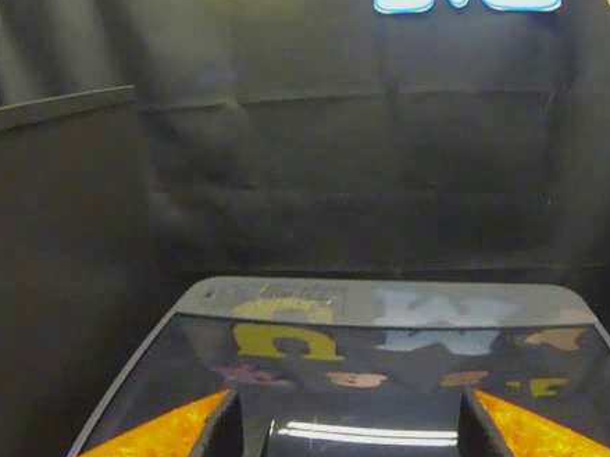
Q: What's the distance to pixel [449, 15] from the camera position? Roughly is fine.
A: 72 cm
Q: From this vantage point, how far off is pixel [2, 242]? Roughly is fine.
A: 23 cm
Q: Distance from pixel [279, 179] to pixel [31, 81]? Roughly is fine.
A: 64 cm
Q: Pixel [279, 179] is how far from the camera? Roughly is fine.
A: 91 cm
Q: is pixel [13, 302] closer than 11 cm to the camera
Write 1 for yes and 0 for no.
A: 0
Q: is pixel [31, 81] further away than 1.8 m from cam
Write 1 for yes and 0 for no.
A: 0
